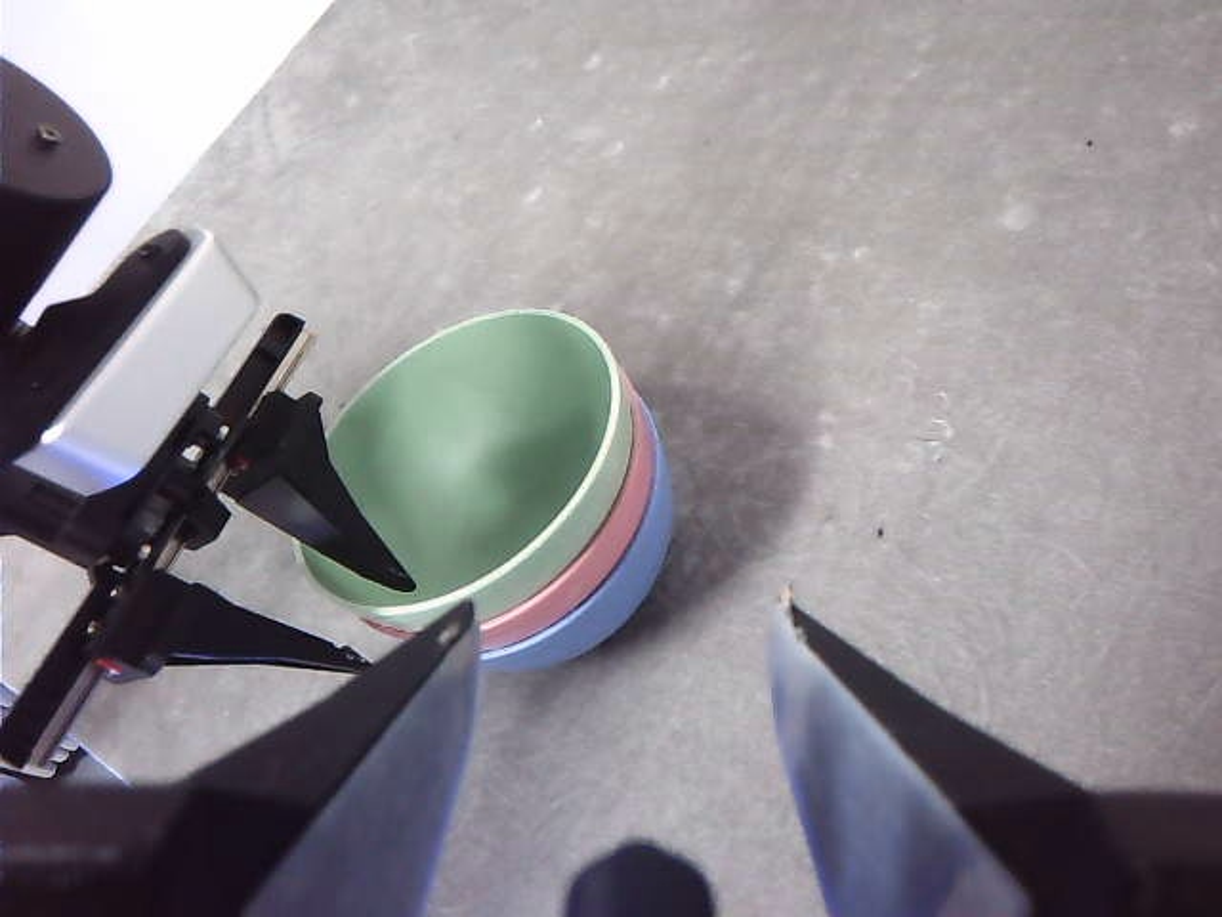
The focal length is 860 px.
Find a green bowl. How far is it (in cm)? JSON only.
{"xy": [482, 449], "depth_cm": 42.4}
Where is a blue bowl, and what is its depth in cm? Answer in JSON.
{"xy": [600, 616], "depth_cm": 34.2}
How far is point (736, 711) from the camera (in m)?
0.358
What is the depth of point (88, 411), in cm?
20.2
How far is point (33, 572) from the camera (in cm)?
60.4
